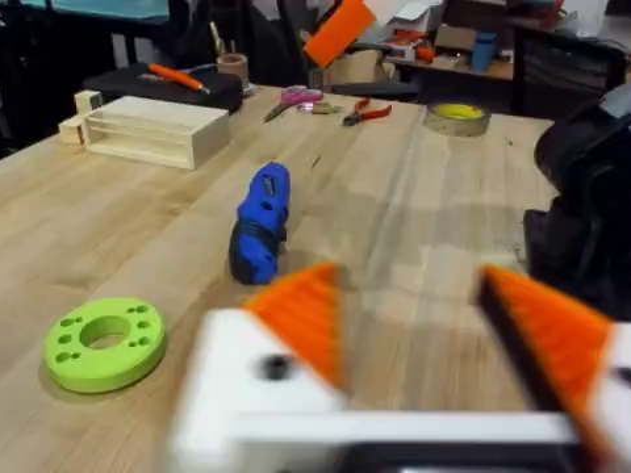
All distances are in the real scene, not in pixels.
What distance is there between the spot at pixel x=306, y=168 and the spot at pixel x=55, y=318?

~39 centimetres

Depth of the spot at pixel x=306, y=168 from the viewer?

~68 centimetres

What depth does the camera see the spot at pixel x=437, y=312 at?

~43 centimetres

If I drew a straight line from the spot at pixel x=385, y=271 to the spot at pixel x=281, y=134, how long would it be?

~38 centimetres

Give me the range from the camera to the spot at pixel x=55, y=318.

~40 centimetres

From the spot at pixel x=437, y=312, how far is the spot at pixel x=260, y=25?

~128 centimetres

